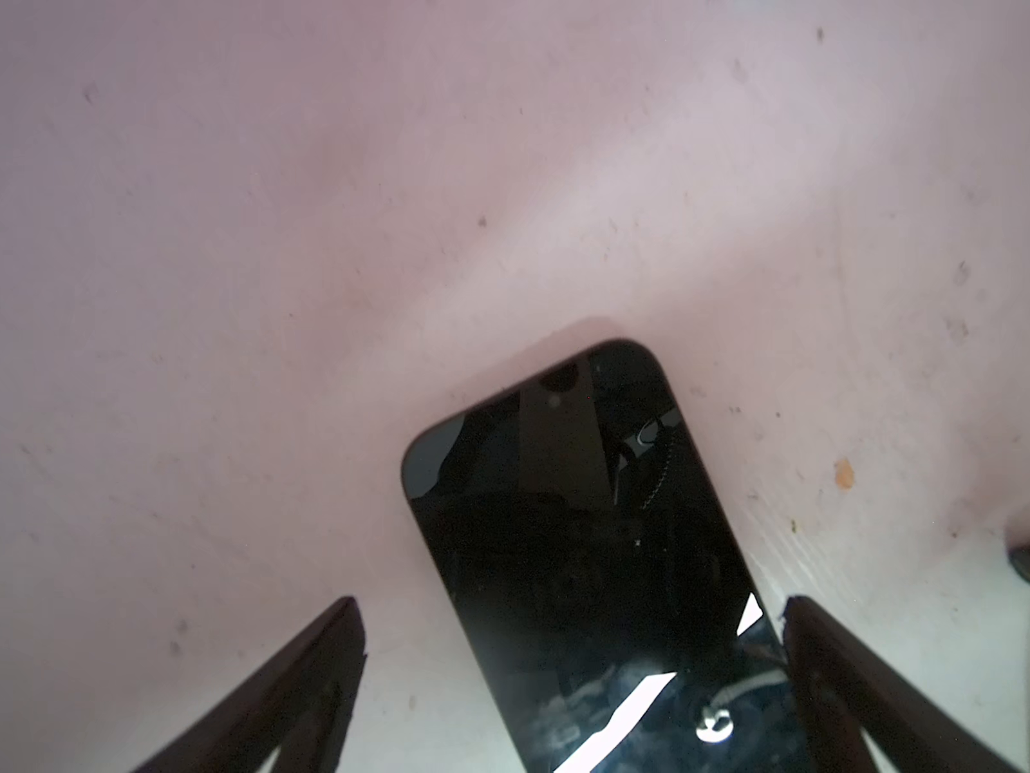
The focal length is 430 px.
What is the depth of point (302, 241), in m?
0.12
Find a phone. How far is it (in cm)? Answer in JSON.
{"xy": [571, 519], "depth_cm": 11.8}
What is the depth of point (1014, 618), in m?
0.12
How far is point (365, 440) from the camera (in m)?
0.12
